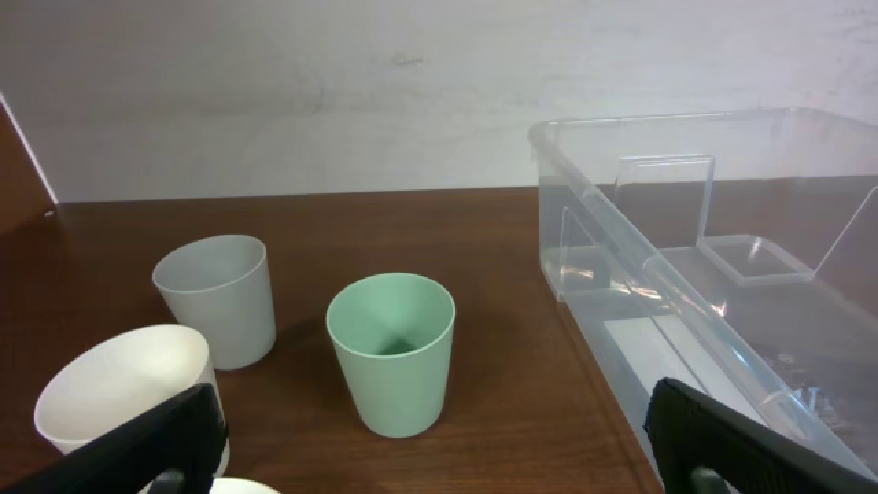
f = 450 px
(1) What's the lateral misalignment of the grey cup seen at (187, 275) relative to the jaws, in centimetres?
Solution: 19.3 to the left
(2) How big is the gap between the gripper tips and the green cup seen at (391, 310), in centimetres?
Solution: 21.2
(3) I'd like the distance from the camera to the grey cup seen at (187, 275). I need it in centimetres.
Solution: 33.9
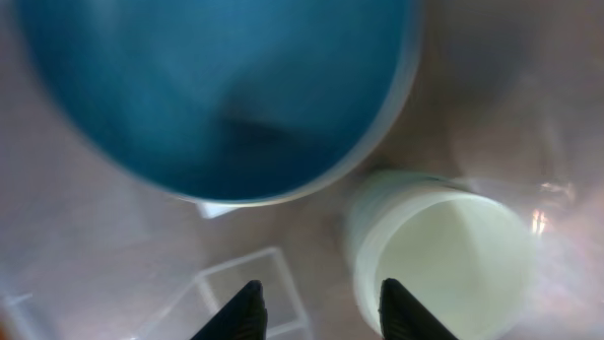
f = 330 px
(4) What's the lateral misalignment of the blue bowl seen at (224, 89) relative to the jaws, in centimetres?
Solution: 7.1 to the left
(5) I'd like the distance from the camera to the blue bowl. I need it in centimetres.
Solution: 23.2
